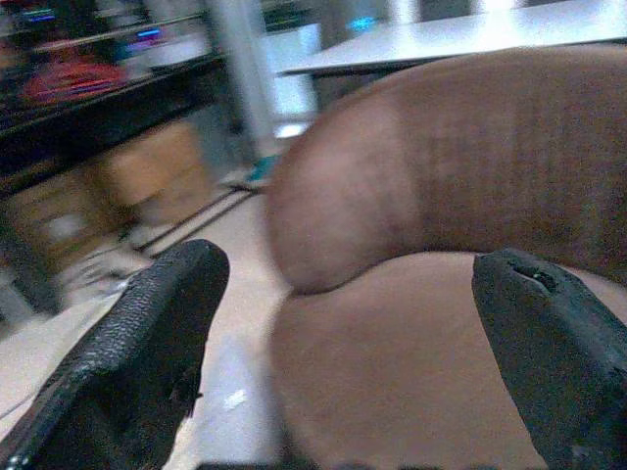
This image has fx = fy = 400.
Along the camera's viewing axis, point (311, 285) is 75.7 cm out.
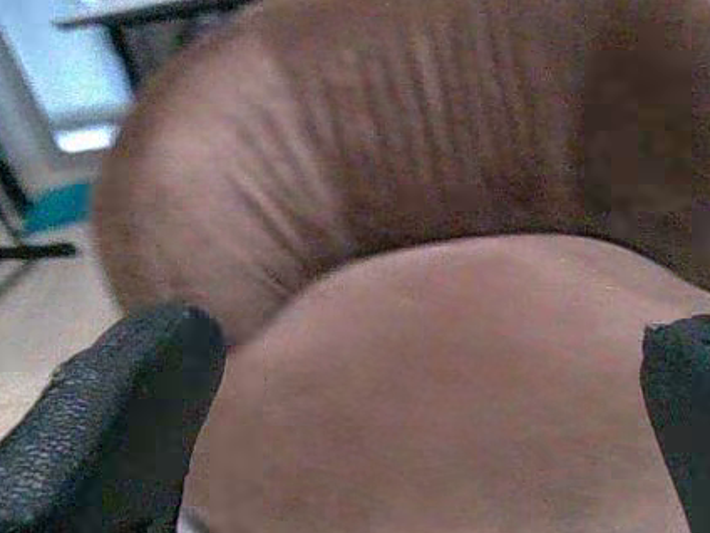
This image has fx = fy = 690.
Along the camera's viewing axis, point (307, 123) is 87.1 cm out.
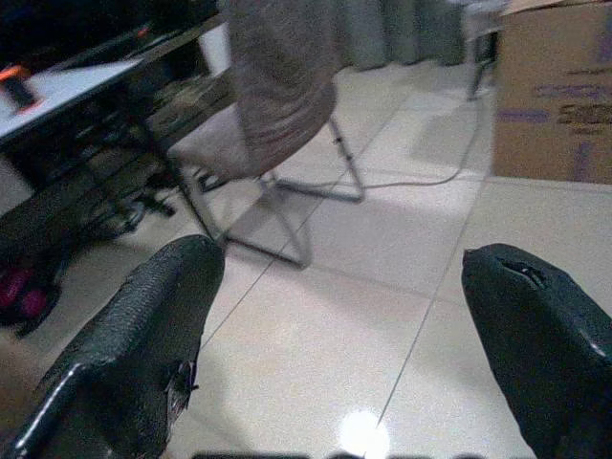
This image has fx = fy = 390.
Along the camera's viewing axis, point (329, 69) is 106.0 cm out.
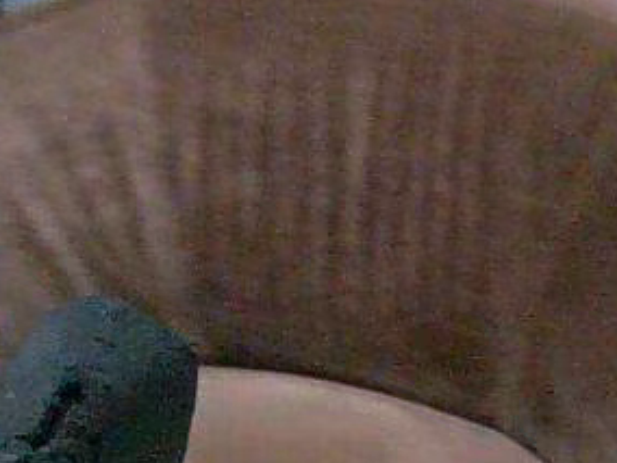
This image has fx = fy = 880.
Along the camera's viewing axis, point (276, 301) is 75.5 cm out.
